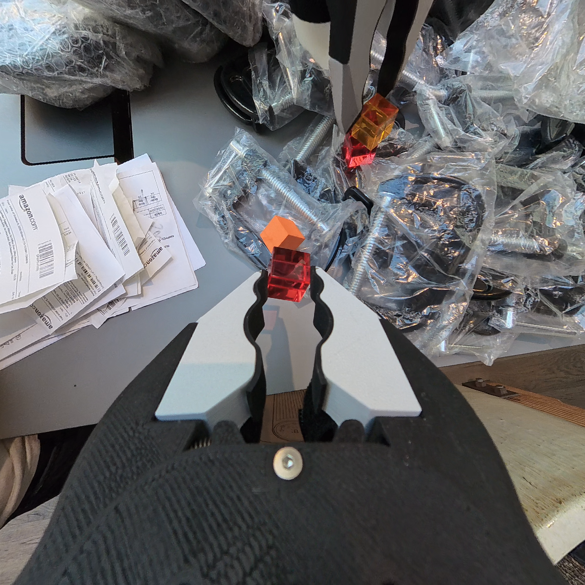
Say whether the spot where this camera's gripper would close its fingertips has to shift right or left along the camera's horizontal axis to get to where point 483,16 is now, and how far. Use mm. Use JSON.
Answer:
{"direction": "right", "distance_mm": 165}

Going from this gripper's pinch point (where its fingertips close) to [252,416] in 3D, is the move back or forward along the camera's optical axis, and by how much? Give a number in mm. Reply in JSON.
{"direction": "forward", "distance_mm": 100}

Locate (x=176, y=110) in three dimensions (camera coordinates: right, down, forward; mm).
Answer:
(-130, -205, 276)

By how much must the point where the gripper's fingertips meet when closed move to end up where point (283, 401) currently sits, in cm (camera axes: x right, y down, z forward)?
(-0.7, 12.3, 9.5)

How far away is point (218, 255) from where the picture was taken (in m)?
0.256

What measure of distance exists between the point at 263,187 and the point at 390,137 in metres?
0.140

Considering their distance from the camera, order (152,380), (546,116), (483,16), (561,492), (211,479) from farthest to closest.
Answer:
(561,492) → (546,116) → (483,16) → (152,380) → (211,479)

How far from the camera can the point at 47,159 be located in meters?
0.262

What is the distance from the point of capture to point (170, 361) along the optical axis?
7.8 cm

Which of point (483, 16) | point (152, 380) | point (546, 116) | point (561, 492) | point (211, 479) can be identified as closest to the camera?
point (211, 479)

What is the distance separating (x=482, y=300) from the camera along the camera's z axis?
212 mm

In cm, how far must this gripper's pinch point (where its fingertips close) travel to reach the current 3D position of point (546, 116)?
29.6

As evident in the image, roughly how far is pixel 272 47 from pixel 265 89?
2.20 inches

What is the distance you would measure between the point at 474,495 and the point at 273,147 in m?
0.307

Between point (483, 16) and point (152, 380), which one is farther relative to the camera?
point (483, 16)

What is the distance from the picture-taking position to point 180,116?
0.275m

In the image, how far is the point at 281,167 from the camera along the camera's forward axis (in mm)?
237

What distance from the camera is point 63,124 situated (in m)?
0.269

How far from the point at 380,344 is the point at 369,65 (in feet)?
0.594

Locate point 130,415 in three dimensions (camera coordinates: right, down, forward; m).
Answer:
(-0.041, 0.032, 0.063)

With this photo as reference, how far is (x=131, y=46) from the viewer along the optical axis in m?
0.243

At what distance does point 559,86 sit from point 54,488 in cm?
67.3

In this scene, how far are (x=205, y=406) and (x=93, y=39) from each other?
0.350 metres

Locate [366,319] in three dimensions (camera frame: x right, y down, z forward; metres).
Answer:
(0.029, 0.011, 0.095)

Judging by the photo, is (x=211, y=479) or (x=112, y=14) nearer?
(x=211, y=479)

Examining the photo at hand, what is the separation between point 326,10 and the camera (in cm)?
14.5

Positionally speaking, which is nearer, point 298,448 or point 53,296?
point 298,448
